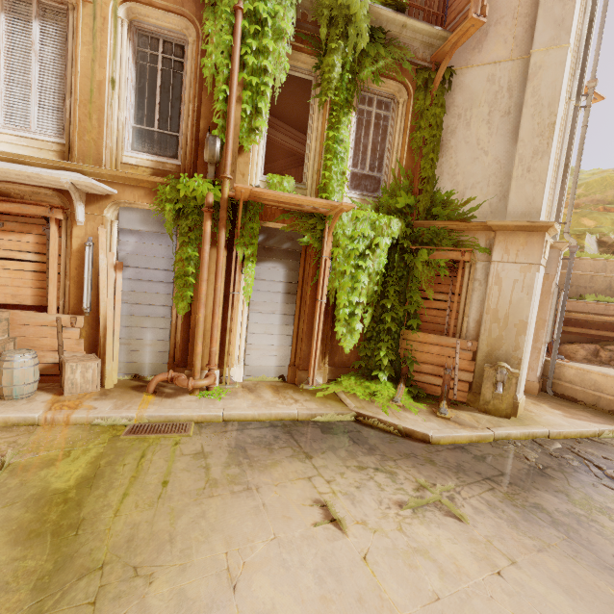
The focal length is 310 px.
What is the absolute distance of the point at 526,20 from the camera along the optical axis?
7.18 metres

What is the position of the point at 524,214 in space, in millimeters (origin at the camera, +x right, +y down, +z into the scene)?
(5077, -2171, 7202)

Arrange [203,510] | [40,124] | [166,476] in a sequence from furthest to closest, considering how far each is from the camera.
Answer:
[40,124] > [166,476] > [203,510]

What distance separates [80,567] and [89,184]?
5.91 metres

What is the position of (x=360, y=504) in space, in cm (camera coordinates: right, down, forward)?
(71, 263, 410)

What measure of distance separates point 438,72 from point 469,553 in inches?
382

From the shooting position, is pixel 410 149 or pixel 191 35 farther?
pixel 410 149

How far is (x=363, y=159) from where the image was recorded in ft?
46.0

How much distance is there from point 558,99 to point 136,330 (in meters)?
10.9

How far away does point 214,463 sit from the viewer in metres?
4.66

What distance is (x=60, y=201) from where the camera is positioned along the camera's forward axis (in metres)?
6.42

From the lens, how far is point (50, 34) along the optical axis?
6.32 m

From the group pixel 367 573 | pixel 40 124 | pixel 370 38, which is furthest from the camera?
pixel 370 38

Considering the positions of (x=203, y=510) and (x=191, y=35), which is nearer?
(x=203, y=510)

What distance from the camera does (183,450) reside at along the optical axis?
489 cm

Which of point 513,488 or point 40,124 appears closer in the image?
point 513,488

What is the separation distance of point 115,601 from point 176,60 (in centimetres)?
925

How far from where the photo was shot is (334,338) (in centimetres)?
852

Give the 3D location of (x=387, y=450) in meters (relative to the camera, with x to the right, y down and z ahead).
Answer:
(1.44, 2.58, 5.53)

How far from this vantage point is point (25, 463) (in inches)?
167

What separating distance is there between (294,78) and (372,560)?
10862 millimetres

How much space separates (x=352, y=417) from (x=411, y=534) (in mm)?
2870

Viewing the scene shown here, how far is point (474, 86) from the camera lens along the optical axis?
7656 mm
